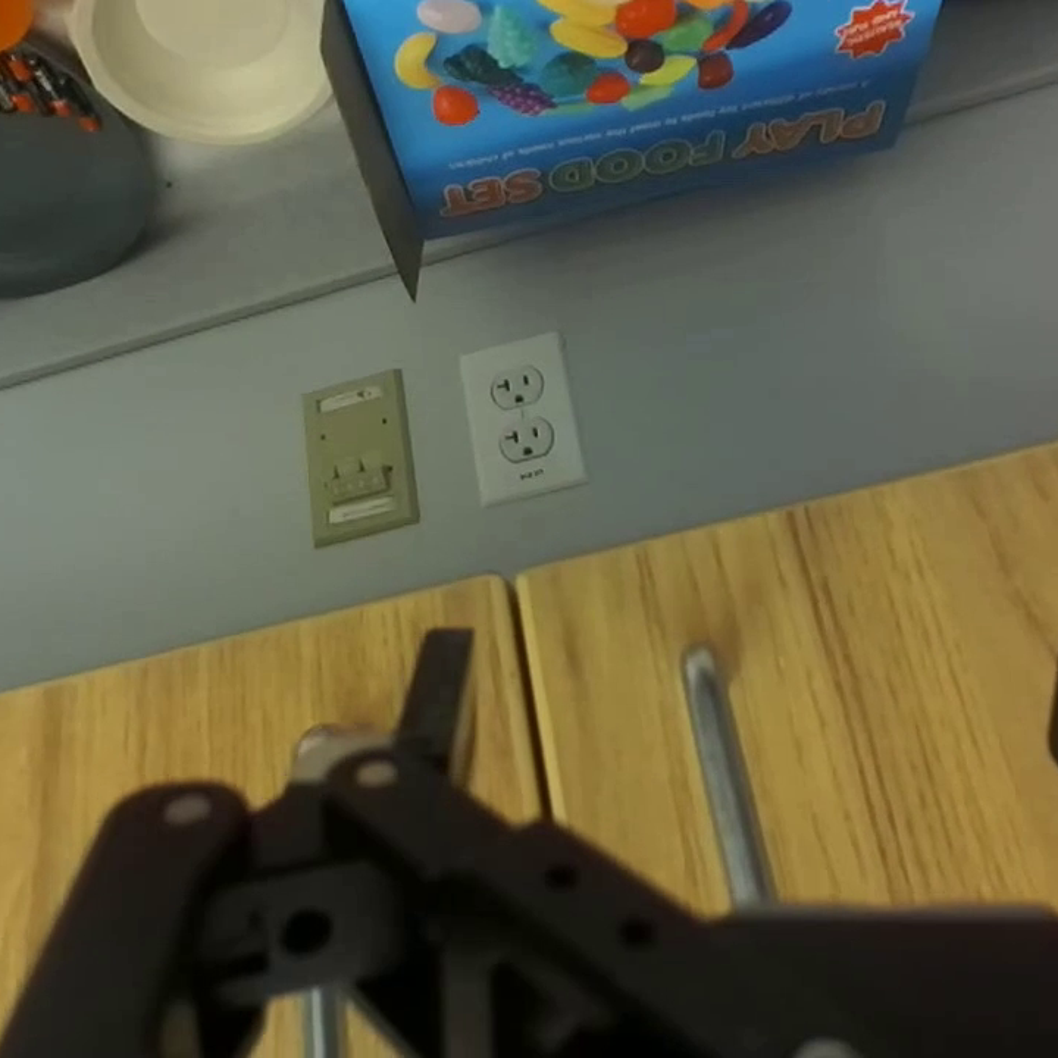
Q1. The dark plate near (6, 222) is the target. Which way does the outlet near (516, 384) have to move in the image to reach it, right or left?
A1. left

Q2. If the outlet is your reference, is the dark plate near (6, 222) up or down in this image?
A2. up

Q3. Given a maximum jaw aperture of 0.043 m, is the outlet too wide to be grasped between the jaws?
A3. yep

